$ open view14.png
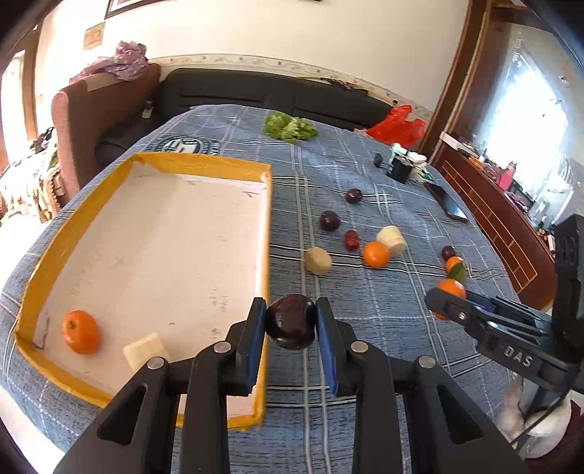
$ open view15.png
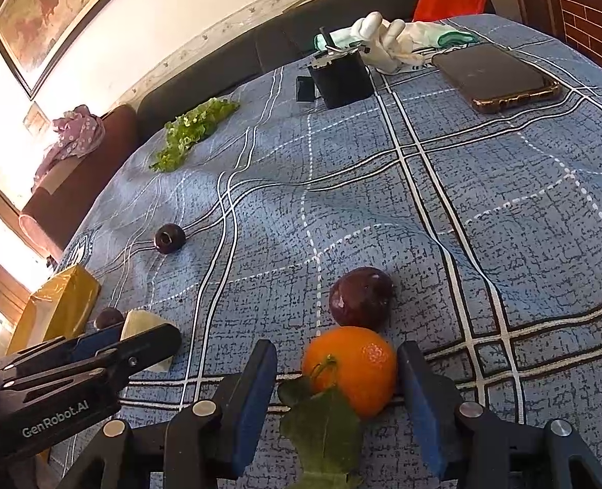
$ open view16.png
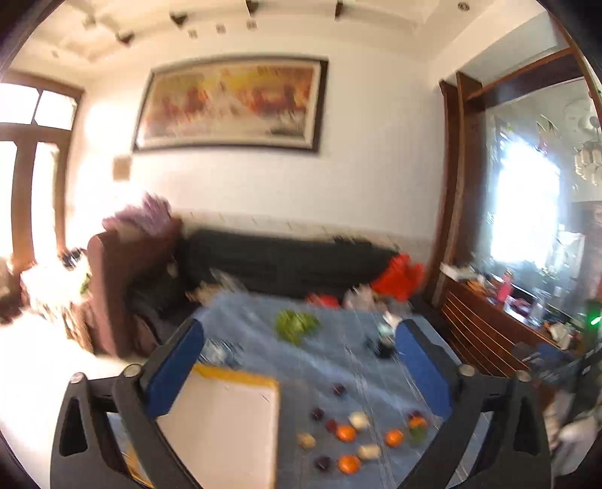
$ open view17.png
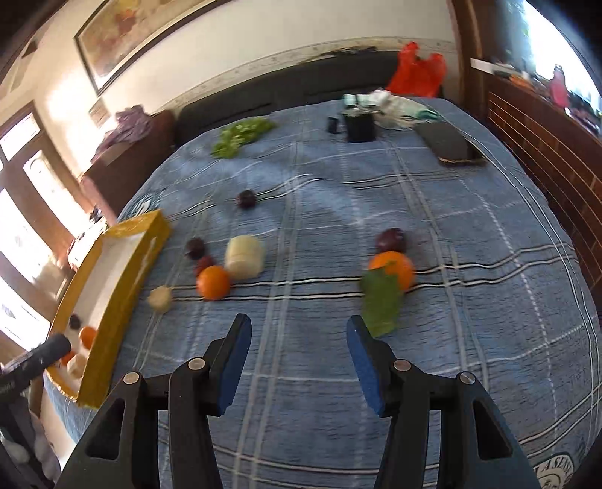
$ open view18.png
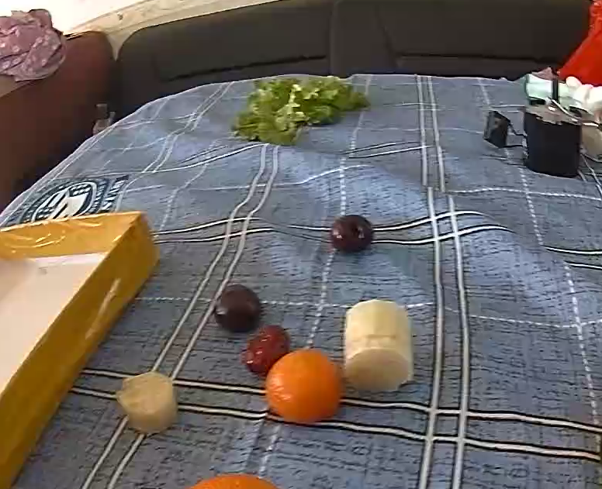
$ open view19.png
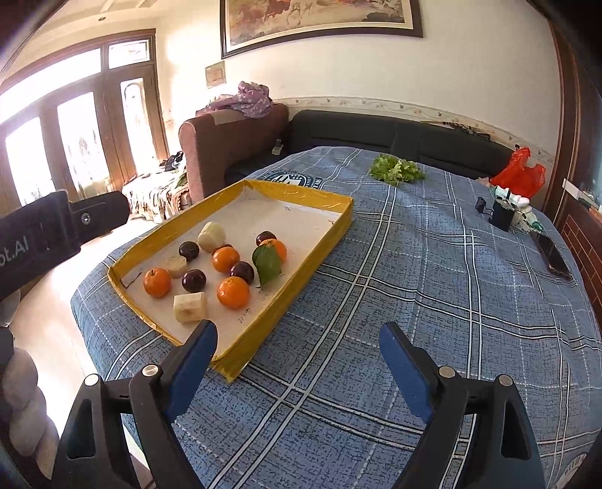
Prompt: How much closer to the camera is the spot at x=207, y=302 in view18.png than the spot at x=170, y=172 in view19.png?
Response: 171.0 cm

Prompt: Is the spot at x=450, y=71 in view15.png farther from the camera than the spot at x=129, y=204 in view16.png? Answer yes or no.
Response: no

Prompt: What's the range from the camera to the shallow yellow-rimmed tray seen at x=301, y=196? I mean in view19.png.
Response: ~39.6 cm

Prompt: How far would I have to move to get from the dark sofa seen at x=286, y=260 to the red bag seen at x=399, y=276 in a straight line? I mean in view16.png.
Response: ~82.0 cm

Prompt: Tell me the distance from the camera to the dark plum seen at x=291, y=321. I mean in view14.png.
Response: ~10.3 cm

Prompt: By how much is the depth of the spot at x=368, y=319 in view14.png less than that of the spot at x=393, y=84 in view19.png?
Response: 100.0 cm

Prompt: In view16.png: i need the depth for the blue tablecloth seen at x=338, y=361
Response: ~58.6 cm

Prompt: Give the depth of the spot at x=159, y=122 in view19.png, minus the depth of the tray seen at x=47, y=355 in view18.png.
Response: 215.9 cm

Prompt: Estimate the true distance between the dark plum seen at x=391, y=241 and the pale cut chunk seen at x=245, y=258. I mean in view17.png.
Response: ~12.9 cm

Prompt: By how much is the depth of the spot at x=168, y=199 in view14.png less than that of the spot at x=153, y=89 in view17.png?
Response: 101.2 cm

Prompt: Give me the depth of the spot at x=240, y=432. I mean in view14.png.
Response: ~11.5 cm

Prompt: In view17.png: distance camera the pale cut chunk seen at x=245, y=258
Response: ~20.4 cm

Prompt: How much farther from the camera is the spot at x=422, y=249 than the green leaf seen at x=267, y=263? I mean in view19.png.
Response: ~4.4 cm

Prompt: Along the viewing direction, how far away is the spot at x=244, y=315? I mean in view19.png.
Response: ~22.8 cm

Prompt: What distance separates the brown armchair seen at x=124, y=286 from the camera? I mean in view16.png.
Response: ~115.1 cm

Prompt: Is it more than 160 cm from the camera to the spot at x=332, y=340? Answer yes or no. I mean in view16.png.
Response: no

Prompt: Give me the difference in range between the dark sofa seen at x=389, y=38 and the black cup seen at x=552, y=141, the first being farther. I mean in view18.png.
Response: ~100.7 cm

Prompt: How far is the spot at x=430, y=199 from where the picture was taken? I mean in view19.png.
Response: ~43.3 cm

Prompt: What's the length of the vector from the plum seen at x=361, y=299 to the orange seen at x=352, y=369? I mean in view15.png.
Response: ~3.4 cm

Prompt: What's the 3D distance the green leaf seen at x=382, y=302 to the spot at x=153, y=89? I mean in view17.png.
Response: ~226.4 cm

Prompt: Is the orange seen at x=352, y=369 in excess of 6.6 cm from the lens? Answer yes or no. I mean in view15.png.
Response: yes

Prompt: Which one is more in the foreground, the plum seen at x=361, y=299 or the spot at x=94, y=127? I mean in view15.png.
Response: the plum seen at x=361, y=299

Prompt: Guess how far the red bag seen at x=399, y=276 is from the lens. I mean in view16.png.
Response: ~135.1 cm

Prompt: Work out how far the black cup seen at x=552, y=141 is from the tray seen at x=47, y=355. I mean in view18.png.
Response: ~41.6 cm

